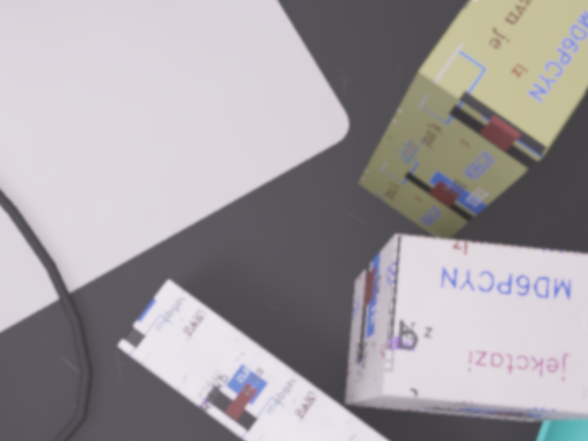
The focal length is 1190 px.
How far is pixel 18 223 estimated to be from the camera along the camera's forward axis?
0.629m

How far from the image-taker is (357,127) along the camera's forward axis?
65.6 cm

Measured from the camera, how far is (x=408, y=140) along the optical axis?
0.529 meters

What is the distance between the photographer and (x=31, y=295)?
24.77 inches

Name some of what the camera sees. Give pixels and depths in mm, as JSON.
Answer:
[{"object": "box", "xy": [541, 25], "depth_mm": 453}]

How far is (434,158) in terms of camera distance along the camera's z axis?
1.733 feet
